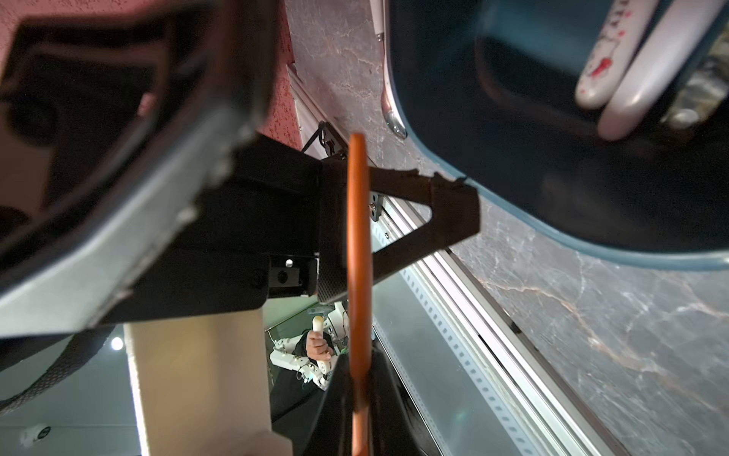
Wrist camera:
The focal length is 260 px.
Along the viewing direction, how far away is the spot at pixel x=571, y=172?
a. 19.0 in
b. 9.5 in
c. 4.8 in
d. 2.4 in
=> c. 4.8 in
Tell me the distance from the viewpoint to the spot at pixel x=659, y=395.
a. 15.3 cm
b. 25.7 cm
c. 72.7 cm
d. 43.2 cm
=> a. 15.3 cm
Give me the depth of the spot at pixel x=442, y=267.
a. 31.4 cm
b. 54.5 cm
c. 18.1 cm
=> a. 31.4 cm
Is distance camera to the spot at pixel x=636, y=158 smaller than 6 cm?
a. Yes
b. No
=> b. No
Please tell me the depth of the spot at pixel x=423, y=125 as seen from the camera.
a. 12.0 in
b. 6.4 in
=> b. 6.4 in
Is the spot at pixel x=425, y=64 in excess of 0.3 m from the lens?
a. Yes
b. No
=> b. No
